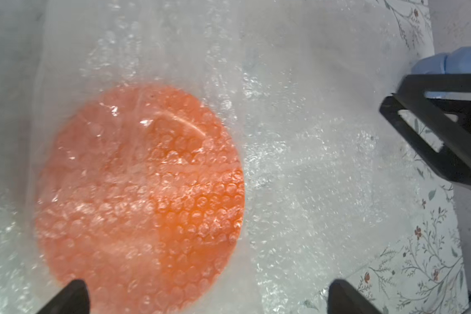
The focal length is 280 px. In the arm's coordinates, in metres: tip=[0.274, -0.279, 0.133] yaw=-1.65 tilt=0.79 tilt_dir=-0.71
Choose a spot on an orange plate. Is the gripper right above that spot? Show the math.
Orange plate: at (139, 204)
Going straight down, the gripper lands at: (131, 237)
Offset right in the image ≈ 0.004 m
Offset up in the image ≈ 0.020 m
Image right, in the arm's axes = (cos(yaw), sin(yaw)) = (cos(-1.65), sin(-1.65)) = (-0.079, -0.997)
Image up, in the arm's axes = (-sin(yaw), cos(yaw)) = (0.997, -0.079)
Move = offset right × image right + offset up × image up = 0.004 × (-0.079, -0.997) + 0.020 × (0.997, -0.079) = (0.020, -0.006) m
New position = tip + move = (0.274, -0.279) + (0.020, -0.006) = (0.294, -0.285) m
Distance to move = √(0.020² + (-0.006)²) = 0.021 m
Lined up (within 0.02 m)? 0.021 ≥ 0.02, so no
